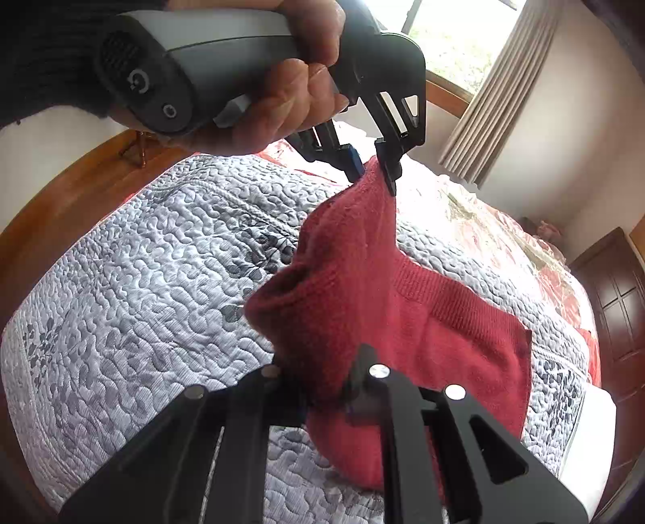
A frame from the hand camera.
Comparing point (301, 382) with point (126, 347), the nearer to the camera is point (301, 382).
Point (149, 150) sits 1.495 metres from the camera.
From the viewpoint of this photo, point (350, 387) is 0.077 metres away.
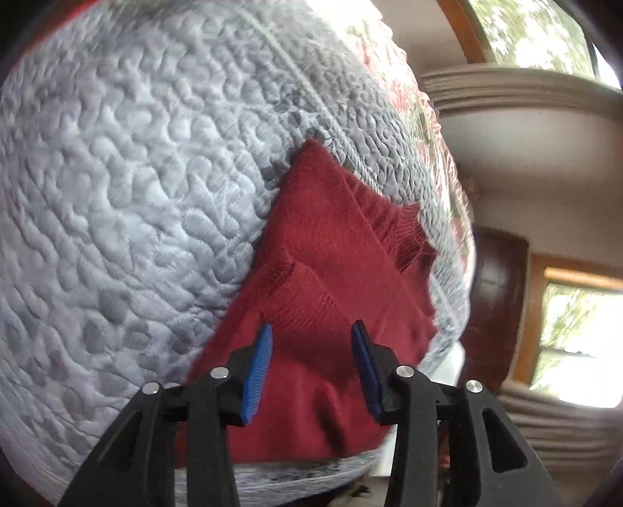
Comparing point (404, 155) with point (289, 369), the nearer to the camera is point (289, 369).
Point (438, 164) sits 1.029 metres from the camera.
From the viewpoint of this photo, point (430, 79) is 1.057 metres away.
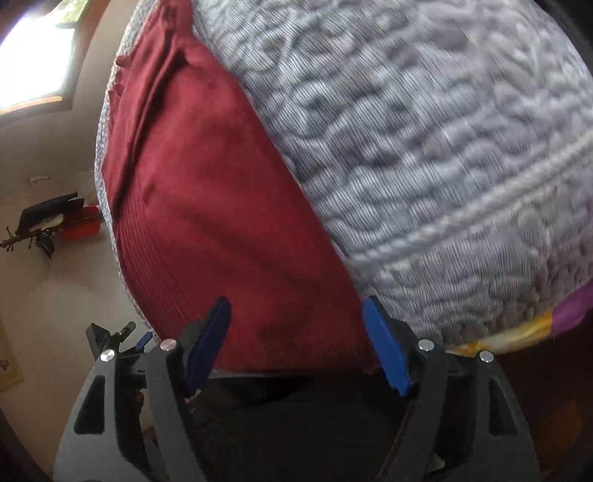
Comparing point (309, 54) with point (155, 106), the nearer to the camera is point (309, 54).
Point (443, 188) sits 0.100 metres from the camera.
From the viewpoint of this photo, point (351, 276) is 0.165 metres away.
